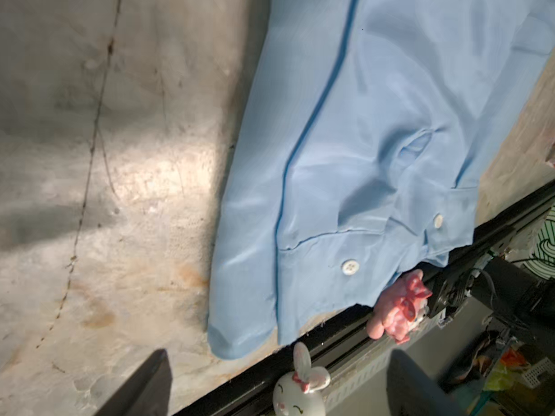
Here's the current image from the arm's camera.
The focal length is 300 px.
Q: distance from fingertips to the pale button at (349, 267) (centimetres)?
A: 12 centimetres
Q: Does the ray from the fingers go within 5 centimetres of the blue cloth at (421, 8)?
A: no
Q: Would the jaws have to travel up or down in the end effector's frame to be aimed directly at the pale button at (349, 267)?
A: down
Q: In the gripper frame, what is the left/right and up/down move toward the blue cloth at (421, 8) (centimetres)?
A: 7 centimetres to the right, 9 centimetres up
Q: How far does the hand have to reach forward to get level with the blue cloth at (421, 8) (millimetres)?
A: 92 millimetres
